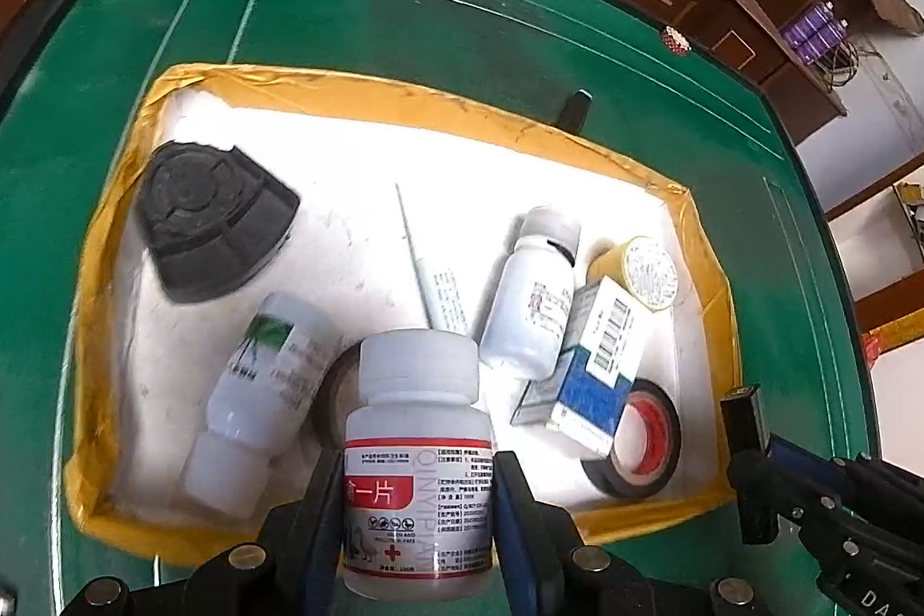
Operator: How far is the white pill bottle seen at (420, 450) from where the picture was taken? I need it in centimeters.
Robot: 9.9 cm
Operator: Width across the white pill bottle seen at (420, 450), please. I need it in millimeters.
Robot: 32 mm
